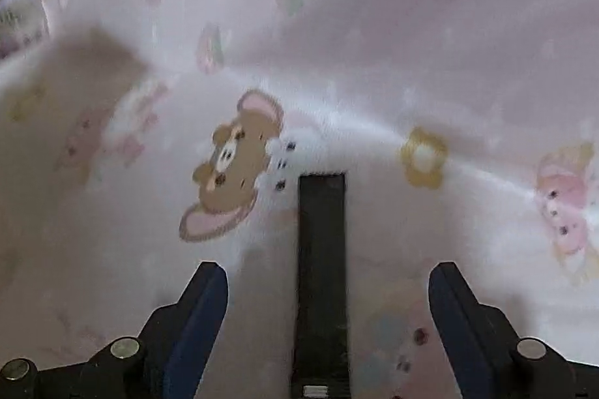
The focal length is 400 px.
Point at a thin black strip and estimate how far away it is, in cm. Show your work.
Pixel: (323, 280)
Opposite edges: (296, 287), (347, 287)
Apparent size = 347 - 296 = 51 px
Physical size ≈ 2.0 cm
Depth = focal length · physical size / apparent size = 400 · 2.0 / 51 = 15.7 cm
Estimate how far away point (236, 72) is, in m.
0.230
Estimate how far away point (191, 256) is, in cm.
16.0
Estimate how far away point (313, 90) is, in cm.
21.3
